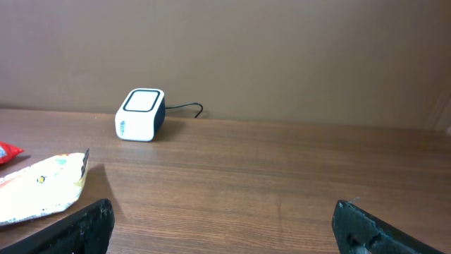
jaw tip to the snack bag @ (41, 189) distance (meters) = 0.333
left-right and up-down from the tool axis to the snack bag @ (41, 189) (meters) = left 0.250; down 0.136
